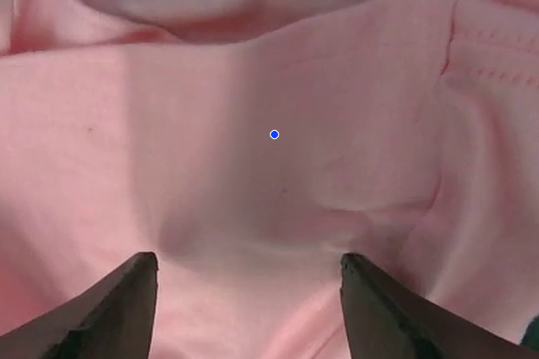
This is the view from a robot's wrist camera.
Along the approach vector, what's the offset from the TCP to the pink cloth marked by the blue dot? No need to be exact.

2 cm

